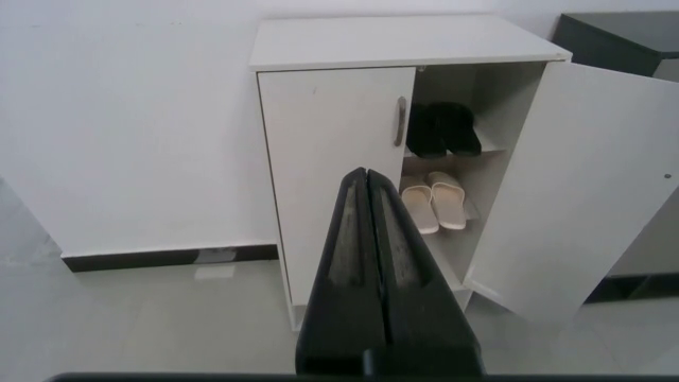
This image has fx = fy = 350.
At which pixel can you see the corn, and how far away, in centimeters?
not found
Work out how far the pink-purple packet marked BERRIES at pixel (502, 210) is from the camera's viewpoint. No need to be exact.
can't see any pink-purple packet marked BERRIES
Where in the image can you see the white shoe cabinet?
(403, 42)
